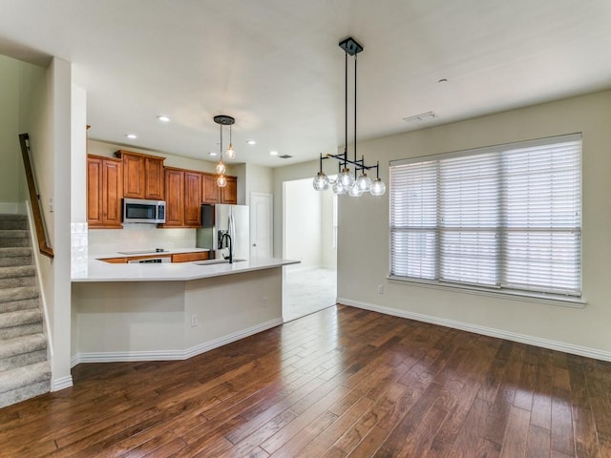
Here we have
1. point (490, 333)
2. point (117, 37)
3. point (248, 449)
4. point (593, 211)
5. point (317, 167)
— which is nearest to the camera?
point (248, 449)

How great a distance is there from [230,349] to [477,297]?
312cm

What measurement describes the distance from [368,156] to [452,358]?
3.10 m

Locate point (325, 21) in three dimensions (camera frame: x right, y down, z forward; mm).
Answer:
(132, -1396, 2045)

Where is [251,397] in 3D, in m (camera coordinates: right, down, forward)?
(-0.43, 1.34, 2.42)

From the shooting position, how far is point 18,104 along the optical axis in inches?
167

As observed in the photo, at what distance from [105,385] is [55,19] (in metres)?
2.78

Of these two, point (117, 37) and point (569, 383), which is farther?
point (569, 383)

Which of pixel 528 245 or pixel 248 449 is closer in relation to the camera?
pixel 248 449

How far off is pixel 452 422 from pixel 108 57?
3854 mm

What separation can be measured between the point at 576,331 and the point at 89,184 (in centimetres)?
662

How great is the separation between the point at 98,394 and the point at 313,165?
17.0ft

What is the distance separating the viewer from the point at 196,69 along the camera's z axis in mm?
2678

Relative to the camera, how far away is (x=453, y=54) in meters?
2.44

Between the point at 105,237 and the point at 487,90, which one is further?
the point at 105,237

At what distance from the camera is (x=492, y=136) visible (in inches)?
148

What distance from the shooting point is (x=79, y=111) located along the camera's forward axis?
9.78 ft

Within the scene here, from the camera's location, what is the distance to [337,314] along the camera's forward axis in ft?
15.2

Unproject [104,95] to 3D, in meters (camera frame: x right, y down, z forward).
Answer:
(-2.13, -1.41, 3.22)

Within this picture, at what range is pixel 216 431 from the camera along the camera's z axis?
6.63 feet

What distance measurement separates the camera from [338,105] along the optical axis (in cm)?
348

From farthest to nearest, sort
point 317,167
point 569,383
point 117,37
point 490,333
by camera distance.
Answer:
point 317,167 > point 490,333 > point 569,383 > point 117,37

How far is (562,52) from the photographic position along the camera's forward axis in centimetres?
238
